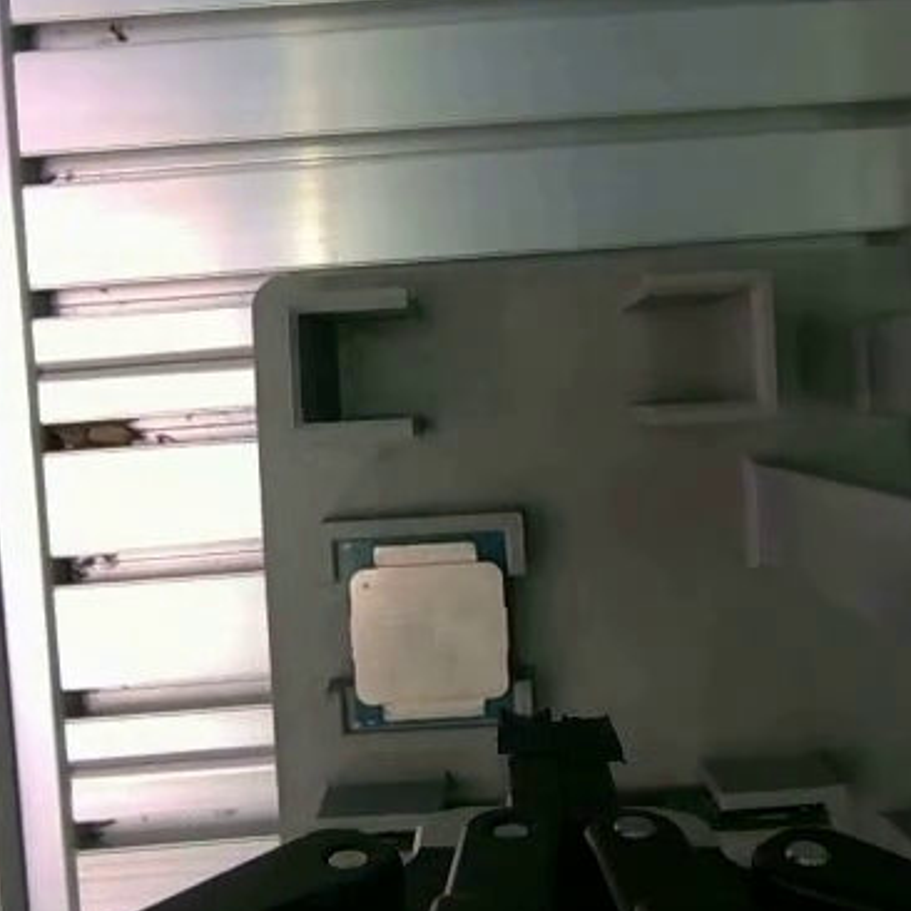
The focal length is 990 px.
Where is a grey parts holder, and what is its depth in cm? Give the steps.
Pixel: (588, 404)
Edges: (617, 252), (640, 790)
Size in pixels = sqrt((640 - 617)^2 + (790 - 252)^2) = 538 px
True size: about 15.8 cm
Depth = focal length * true size / size in pixels = 990 * 15.8 / 538 = 29.1 cm
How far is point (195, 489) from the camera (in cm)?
29.2
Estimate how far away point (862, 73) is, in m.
0.296
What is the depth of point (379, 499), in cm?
28.7
